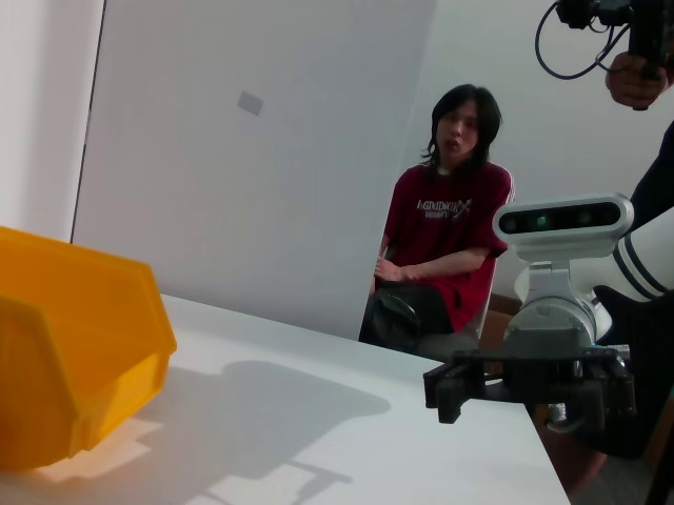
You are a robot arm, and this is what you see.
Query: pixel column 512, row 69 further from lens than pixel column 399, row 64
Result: yes
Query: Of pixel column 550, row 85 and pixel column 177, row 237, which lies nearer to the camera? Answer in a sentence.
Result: Checking pixel column 550, row 85 against pixel column 177, row 237, the one with less depth is pixel column 177, row 237.
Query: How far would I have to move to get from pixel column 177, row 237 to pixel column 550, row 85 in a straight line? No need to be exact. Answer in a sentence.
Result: From pixel column 177, row 237 to pixel column 550, row 85 it is 2.29 metres.
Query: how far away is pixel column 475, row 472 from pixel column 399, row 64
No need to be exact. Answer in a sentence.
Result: The Euclidean distance from pixel column 399, row 64 to pixel column 475, row 472 measures 0.47 metres.
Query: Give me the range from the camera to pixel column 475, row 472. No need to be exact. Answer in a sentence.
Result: Relative to the camera, pixel column 475, row 472 sits at a depth of 0.55 metres.
